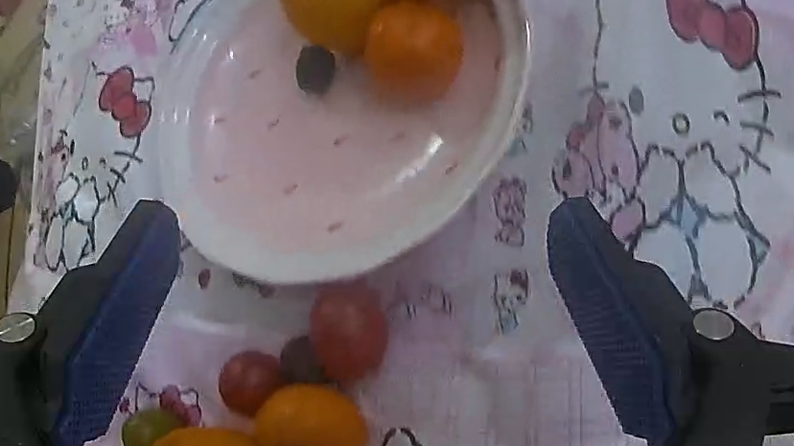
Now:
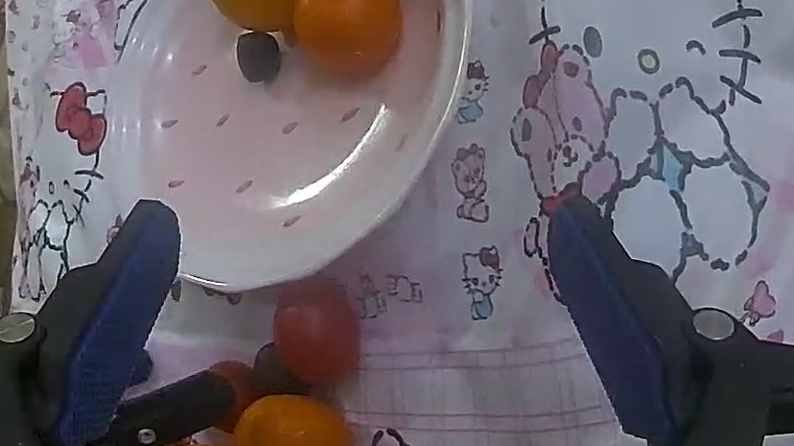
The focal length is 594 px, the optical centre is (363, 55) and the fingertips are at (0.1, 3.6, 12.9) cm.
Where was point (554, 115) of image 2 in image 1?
[595, 160]
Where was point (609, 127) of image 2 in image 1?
[641, 176]
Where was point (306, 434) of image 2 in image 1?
[323, 425]
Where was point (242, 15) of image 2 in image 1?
[312, 31]
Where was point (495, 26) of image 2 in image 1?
[549, 75]
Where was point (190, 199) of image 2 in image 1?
[233, 193]
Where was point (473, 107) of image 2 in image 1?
[518, 144]
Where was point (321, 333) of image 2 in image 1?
[354, 331]
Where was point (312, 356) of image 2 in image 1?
[338, 352]
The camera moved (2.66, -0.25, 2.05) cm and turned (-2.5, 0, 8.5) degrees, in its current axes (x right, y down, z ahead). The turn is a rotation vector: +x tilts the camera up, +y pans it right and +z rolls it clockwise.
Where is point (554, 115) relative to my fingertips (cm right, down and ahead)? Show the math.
Match in image 1: (595, 160)
Lens distortion: too large to triangulate
Depth ≈ 18.2 cm
Right of the camera ≈ 6.1 cm
Down from the camera ≈ 1.9 cm
From the fingertips = (right, down, depth) − fingertips = (6.1, 1.9, 18.2) − (0.1, 3.6, 12.9) = (6.0, -1.7, 5.3) cm
Between the fingers? no
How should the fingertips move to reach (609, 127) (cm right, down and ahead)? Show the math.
Match in image 1: (641, 176)
Lens distortion: too large to triangulate
Depth ≈ 17.0 cm
Right of the camera ≈ 7.5 cm
Down from the camera ≈ 2.2 cm
From the fingertips = (right, down, depth) − fingertips = (7.5, 2.2, 17.0) − (0.1, 3.6, 12.9) = (7.4, -1.4, 4.1) cm
Between the fingers? no
